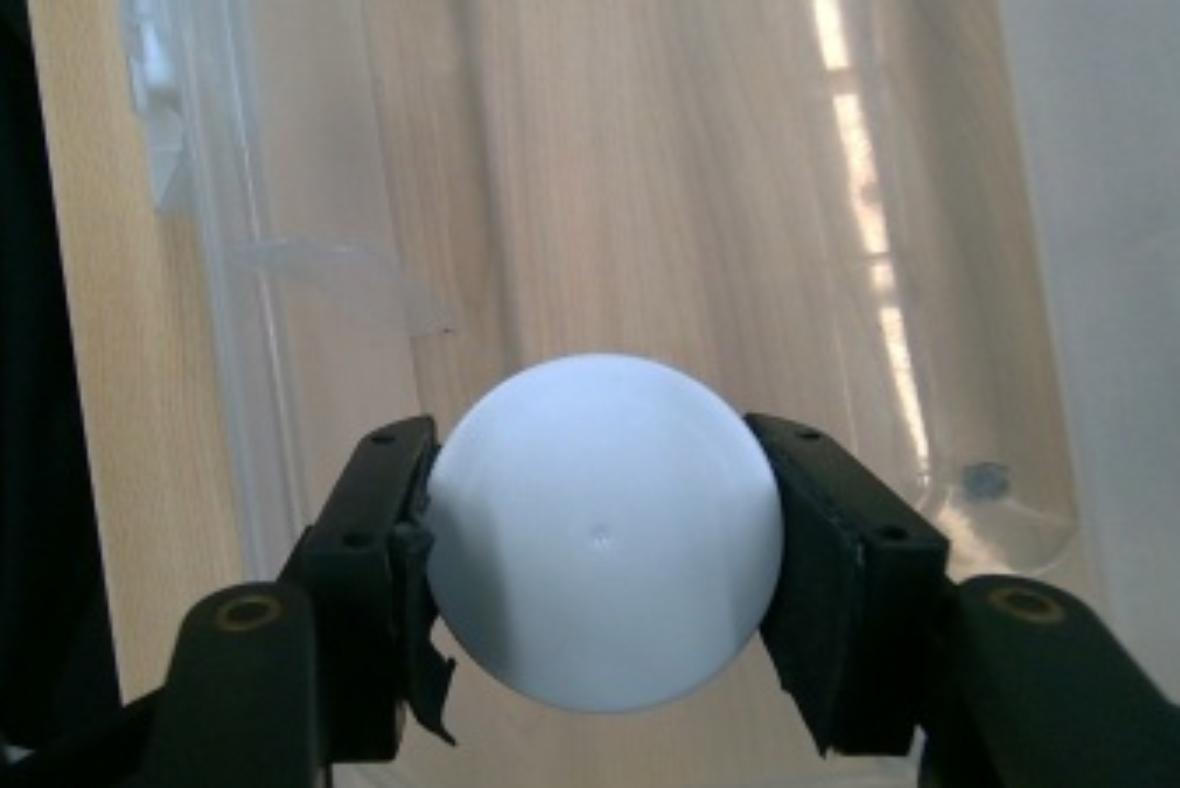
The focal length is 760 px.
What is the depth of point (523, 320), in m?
0.213
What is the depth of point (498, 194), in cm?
21.4
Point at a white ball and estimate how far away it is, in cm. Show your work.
Position in the image: (604, 516)
Edge pixels: (605, 355), (605, 709)
Apparent span = 709 - 355 = 354 px
Real span ≈ 4.0 cm
Distance = focal length · real span / apparent span = 760 · 4.0 / 354 = 8.6 cm
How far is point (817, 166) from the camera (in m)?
0.206
